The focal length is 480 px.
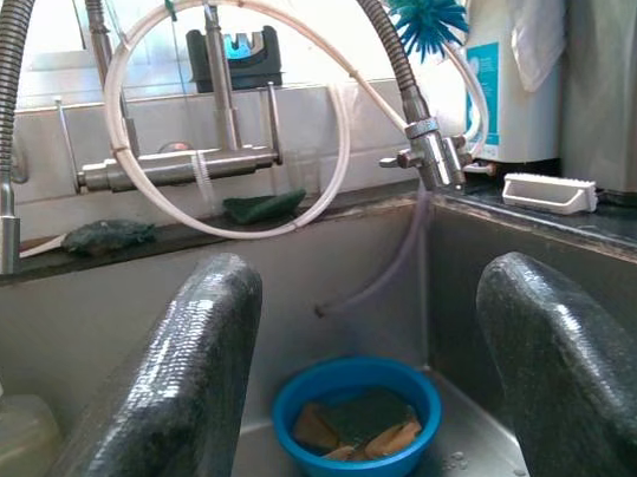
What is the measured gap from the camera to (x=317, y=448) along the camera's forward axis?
1.438ft

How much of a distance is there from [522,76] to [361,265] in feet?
0.790

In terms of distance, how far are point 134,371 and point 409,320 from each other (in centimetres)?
50.7

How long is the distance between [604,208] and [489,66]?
18.2cm

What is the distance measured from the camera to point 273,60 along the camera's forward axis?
492 millimetres

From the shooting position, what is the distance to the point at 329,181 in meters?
0.518

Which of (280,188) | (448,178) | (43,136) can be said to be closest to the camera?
(448,178)

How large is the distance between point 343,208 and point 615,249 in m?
0.257

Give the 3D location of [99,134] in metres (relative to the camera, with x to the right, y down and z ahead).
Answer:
(-0.196, -0.094, 0.432)

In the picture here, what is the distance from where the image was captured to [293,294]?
1.597 ft

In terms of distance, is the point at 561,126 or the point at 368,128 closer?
the point at 561,126

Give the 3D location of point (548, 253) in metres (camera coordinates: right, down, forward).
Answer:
(0.180, 0.012, 0.361)

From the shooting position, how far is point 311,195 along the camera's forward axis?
51.0cm

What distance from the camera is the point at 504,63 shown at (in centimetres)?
44.4

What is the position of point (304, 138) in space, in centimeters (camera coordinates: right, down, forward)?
(-1.5, -10.7, 51.0)

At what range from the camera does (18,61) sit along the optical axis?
10.69 inches

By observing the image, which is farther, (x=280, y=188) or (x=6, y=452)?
(x=280, y=188)

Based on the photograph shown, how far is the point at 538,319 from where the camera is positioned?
2.90 inches

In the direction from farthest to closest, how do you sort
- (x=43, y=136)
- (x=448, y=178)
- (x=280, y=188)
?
(x=280, y=188) → (x=43, y=136) → (x=448, y=178)

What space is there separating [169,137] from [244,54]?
0.372ft

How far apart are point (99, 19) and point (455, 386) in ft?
1.616

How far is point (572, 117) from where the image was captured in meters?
0.421

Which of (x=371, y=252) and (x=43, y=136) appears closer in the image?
(x=43, y=136)
